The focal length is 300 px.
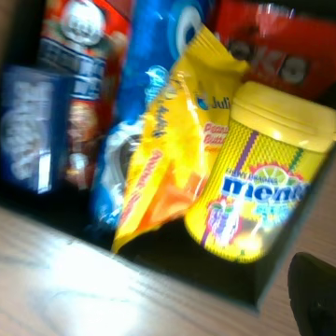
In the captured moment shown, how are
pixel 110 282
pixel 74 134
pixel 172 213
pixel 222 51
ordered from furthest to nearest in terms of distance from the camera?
1. pixel 110 282
2. pixel 74 134
3. pixel 172 213
4. pixel 222 51

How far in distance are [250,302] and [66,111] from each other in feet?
0.526

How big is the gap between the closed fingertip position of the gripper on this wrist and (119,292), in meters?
0.200

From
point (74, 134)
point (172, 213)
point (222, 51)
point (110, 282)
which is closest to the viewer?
point (222, 51)

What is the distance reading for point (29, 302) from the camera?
0.284 m

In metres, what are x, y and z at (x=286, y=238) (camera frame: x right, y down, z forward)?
(0.065, 0.039, 0.177)

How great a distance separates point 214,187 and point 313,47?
0.102 m

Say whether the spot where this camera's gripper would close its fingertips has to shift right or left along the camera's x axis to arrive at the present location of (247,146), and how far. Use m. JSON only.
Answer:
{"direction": "right", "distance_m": 0.049}

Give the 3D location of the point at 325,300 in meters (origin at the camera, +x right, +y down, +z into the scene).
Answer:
(0.038, 0.033, 0.078)

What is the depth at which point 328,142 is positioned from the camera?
0.154 metres

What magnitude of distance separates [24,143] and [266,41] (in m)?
0.161

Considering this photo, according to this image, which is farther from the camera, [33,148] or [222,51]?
[33,148]

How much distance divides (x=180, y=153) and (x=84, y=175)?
81mm

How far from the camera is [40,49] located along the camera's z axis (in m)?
0.188

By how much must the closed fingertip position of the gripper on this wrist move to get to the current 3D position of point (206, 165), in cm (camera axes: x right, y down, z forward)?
(2.9, -3.6, 6.2)

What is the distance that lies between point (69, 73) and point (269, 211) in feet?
0.461

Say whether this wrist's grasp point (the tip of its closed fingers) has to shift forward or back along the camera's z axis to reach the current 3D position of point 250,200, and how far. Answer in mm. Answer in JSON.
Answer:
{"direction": "forward", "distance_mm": 66}

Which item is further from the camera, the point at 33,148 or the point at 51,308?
the point at 51,308

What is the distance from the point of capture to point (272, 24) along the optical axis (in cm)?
18.6

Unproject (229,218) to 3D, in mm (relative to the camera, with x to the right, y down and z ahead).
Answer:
(32, 27, 166)

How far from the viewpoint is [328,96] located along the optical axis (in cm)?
19.1

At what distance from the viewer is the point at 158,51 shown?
16.7 cm

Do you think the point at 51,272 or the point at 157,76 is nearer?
the point at 157,76

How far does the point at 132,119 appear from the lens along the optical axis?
0.179m

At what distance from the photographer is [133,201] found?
6.56 inches

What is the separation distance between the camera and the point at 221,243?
17.1 cm

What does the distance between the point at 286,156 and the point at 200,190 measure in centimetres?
4.5
